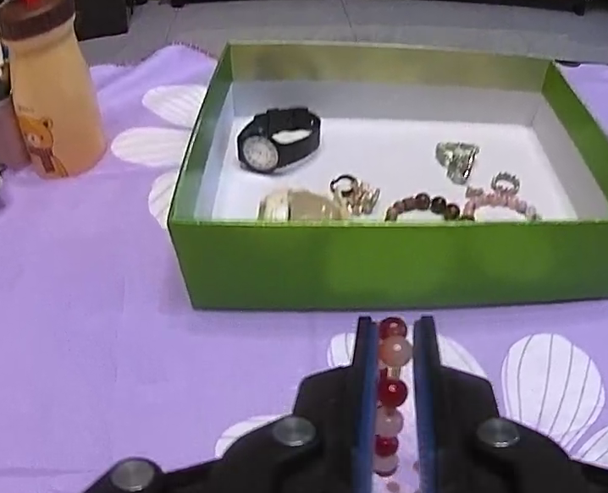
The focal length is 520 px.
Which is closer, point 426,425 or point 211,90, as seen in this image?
point 426,425

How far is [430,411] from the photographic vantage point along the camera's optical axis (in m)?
0.089

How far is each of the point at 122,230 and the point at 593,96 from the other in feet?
1.613

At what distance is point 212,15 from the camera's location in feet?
5.507

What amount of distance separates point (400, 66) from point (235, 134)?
0.149 meters

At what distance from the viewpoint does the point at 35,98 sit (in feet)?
1.132

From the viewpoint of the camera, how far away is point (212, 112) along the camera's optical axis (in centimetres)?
35.4

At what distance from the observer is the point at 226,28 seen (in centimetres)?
160.9

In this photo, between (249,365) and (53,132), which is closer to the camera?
(249,365)

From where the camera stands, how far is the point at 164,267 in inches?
13.11

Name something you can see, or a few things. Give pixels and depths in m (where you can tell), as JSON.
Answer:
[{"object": "yellow bottle", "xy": [50, 86], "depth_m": 0.345}, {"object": "black watch", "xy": [279, 141]}, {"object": "green box", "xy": [410, 260], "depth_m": 0.272}]

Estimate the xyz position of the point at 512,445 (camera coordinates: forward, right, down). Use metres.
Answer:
(0.075, 0.032, 0.033)

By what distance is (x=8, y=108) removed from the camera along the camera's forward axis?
365 millimetres

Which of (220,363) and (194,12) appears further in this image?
(194,12)

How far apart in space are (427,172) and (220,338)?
206mm

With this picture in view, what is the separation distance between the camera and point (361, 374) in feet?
0.331

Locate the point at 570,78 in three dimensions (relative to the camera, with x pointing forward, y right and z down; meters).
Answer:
(0.522, 0.305, -0.194)

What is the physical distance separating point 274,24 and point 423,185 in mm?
1430
